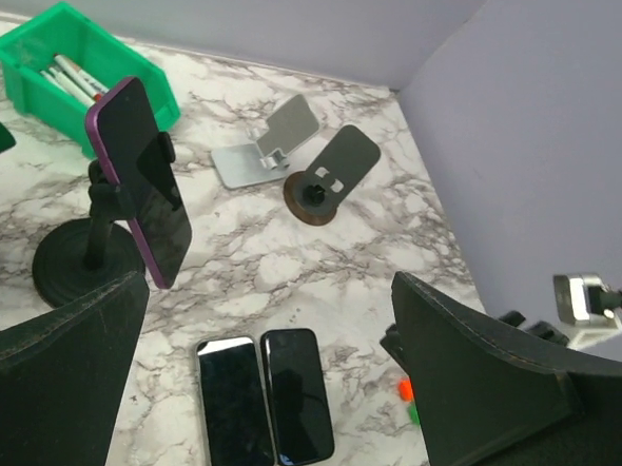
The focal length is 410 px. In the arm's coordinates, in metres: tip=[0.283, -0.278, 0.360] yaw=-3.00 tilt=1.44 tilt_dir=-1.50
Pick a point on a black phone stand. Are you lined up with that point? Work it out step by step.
Black phone stand: at (86, 253)
Where the gripper would land if lowered straight down: (116, 406)
Gap right in the picture ≈ -0.063 m
Gap up in the picture ≈ 0.132 m
Picture right, in the arm's axes = (cos(yaw), sin(yaw)) = (cos(-3.00), sin(-3.00)) = (-0.990, -0.141)
Picture up, in the arm's axes = (-sin(yaw), cos(yaw)) = (0.141, -0.990)
Move = gap right × picture right + gap up × picture up = -0.063 × (-0.990, -0.141) + 0.132 × (0.141, -0.990) = (0.081, -0.122) m
Target = tip + move = (0.283, -0.278) + (0.081, -0.122) = (0.364, -0.400) m
Length of the move = √(0.081² + (-0.122)²) = 0.146 m
Lined up (within 0.02 m)? 0.146 ≥ 0.02, so no
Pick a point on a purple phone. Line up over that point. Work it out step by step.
Purple phone: at (121, 127)
Where the gripper would land if lowered straight down: (116, 406)
Gap right in the picture ≈ -0.062 m
Gap up in the picture ≈ 0.125 m
Picture right, in the arm's axes = (cos(yaw), sin(yaw)) = (cos(-3.00), sin(-3.00)) = (-0.990, -0.141)
Picture up, in the arm's axes = (-sin(yaw), cos(yaw)) = (0.141, -0.990)
Move = gap right × picture right + gap up × picture up = -0.062 × (-0.990, -0.141) + 0.125 × (0.141, -0.990) = (0.079, -0.115) m
Target = tip + move = (0.283, -0.278) + (0.079, -0.115) = (0.362, -0.393) m
Length of the move = √(0.079² + (-0.115)²) = 0.140 m
Lined up before the move (within 0.02 m)? 0.140 ≥ 0.02, so no
